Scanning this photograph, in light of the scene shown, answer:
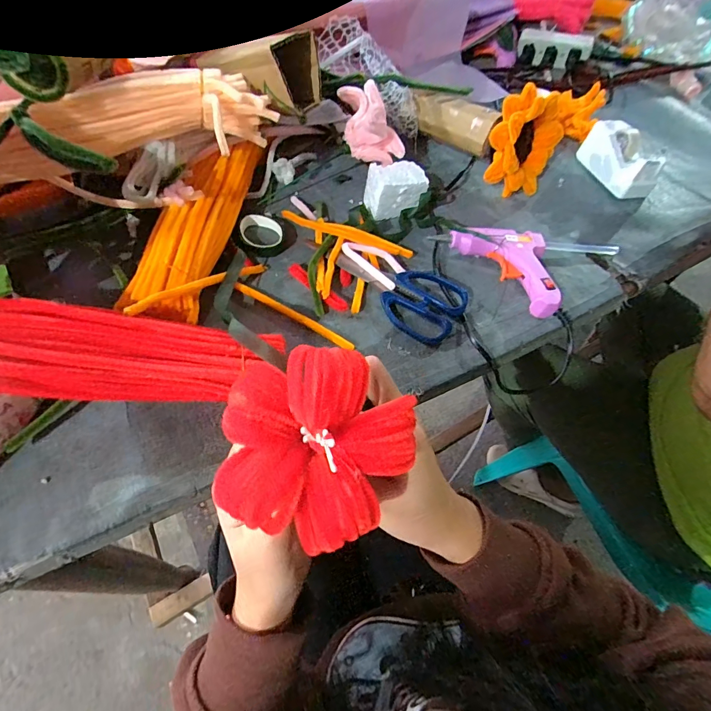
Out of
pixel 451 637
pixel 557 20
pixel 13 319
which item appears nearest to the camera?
pixel 13 319

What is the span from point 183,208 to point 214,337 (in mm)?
159

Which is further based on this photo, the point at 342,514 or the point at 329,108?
the point at 329,108

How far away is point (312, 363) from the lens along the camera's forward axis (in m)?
0.189

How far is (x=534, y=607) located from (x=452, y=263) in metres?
0.315

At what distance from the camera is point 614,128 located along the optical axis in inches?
18.79

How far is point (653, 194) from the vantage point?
48.2 centimetres

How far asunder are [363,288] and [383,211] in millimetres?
110

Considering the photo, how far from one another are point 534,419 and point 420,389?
18.40 inches

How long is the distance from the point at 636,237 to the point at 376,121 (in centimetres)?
31.6

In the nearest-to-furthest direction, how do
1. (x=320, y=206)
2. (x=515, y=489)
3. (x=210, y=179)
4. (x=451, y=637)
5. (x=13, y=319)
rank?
(x=13, y=319) < (x=451, y=637) < (x=210, y=179) < (x=320, y=206) < (x=515, y=489)

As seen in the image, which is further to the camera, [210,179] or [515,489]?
[515,489]

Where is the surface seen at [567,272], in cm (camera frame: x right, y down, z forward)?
(22.9, -9.0, 42.3)

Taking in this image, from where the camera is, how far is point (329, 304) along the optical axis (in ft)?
1.231

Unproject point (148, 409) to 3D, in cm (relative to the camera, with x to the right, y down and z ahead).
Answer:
(-16.1, 4.2, 30.3)

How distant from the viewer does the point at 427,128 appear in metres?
0.514

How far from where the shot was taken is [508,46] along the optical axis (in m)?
0.616

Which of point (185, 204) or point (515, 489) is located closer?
point (185, 204)

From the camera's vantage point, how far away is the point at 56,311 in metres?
0.265

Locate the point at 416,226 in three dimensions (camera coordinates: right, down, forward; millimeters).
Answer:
(70, -148, 450)

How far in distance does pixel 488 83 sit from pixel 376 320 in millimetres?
449

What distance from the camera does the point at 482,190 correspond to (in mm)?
496

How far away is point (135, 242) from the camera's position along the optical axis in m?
0.399
